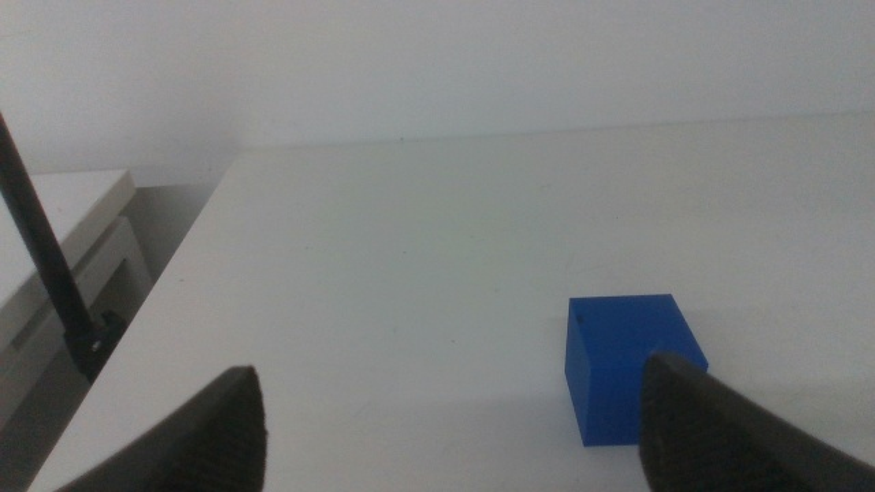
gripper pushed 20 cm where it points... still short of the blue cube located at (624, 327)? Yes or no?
no
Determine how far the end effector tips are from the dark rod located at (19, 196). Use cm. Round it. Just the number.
41
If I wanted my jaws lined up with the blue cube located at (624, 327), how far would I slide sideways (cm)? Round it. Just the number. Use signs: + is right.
+8
